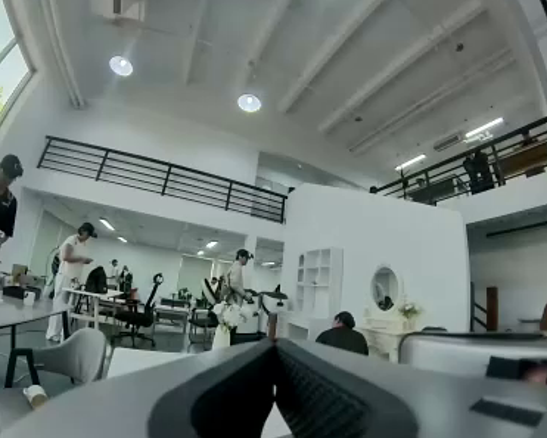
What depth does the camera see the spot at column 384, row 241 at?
2.87 metres
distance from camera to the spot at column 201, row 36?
4.07 metres
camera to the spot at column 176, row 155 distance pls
5.00 metres
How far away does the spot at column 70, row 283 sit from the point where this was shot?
2.16 metres
